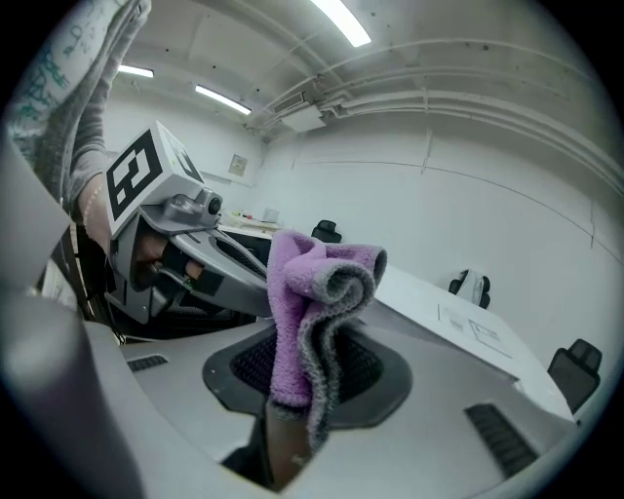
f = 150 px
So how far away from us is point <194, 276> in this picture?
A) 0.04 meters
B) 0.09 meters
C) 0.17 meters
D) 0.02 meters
B)

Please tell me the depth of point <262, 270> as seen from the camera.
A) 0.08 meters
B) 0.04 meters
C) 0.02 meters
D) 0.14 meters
D)

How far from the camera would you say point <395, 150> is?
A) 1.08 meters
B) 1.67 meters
B)

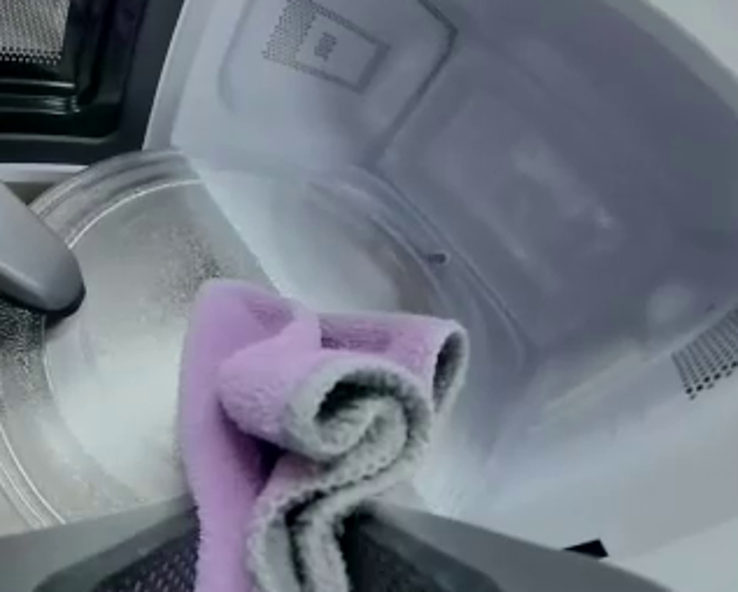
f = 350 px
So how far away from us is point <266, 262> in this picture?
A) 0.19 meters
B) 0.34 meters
A)

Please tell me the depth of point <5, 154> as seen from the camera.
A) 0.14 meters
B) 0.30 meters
A)

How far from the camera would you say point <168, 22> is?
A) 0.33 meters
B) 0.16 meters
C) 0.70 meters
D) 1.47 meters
B)

